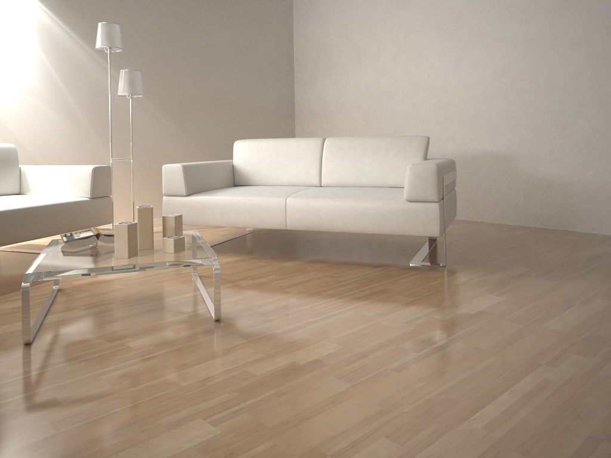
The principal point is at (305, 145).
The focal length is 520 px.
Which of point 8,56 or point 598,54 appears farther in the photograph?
point 8,56

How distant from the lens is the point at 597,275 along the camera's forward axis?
2.65 m

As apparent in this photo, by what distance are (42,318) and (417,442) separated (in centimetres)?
160

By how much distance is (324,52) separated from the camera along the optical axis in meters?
5.82

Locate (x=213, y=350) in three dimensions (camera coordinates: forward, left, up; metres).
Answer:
(1.77, 0.31, -0.70)

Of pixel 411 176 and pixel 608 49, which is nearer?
pixel 411 176

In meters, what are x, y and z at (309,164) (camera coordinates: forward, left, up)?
(3.69, -0.03, -0.13)

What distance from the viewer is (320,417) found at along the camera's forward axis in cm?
133

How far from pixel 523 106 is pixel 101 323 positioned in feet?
11.4

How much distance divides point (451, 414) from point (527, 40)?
11.5 ft

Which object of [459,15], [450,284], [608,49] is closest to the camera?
[450,284]

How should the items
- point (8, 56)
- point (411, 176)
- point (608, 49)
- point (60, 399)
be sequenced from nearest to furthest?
point (60, 399), point (411, 176), point (608, 49), point (8, 56)

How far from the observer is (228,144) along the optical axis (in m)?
5.52

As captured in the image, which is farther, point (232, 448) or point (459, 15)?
point (459, 15)

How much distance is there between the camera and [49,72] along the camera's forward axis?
430 cm

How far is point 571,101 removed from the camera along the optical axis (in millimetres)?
3941

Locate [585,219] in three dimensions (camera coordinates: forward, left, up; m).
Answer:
(3.88, -2.08, -0.55)

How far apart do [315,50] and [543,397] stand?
4.86 metres

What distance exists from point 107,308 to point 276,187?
151 cm

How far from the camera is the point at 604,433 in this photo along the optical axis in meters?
1.23

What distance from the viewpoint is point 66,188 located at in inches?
133

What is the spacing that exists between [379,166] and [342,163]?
0.26m

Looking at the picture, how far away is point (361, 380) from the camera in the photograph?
1527 mm
